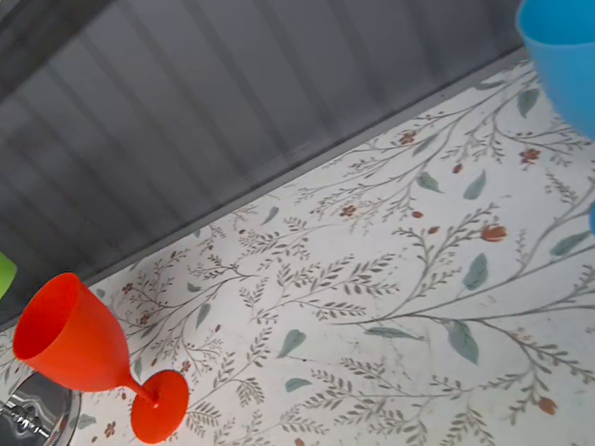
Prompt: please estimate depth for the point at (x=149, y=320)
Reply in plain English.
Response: Looks like 55.7cm.

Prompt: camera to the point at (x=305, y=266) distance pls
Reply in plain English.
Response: It's 50.5cm away.

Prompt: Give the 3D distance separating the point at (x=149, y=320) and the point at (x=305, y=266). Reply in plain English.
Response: Around 20.1cm, point to point.

